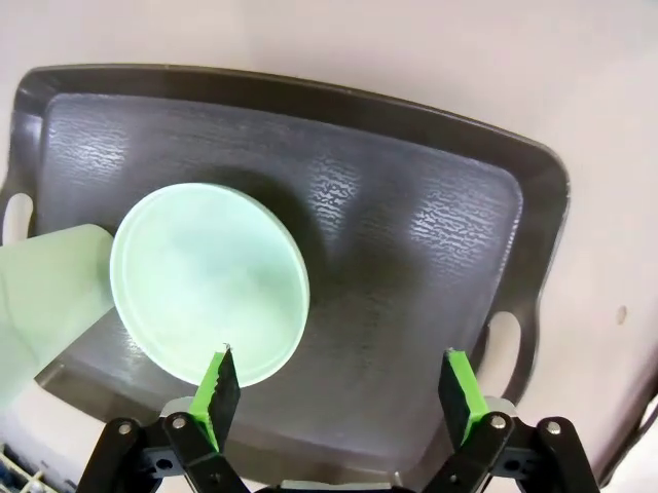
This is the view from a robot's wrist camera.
<question>How far is the spot at pixel (x=208, y=101) from where the picture was taken?</question>
<answer>20.4 centimetres.</answer>
<question>Not the pixel distance, the real one: how far is the spot at pixel (x=474, y=110) from the spot at pixel (x=554, y=290)?</question>
<answer>approx 12.9 centimetres</answer>
<question>For this image, determine the depth of the spot at pixel (x=454, y=217).</question>
<answer>Close to 21.1 centimetres.</answer>
<question>Depth estimate for the spot at pixel (x=393, y=122), please.</question>
<answer>18.9 centimetres, roughly.</answer>
<question>How much is the distance from the spot at pixel (x=6, y=256) to the spot at pixel (x=393, y=122)?</question>
<answer>That's roughly 21.8 centimetres.</answer>
<question>Looking at this photo, would you say the spot at pixel (x=6, y=256) is nearer to the camera than the spot at pixel (x=554, y=290)? Yes or no?</question>
<answer>Yes.</answer>
<question>In this photo, does the spot at pixel (x=15, y=253) lie less than 8.7 centimetres from the point the shot was taken from? Yes or no?</question>
<answer>No.</answer>
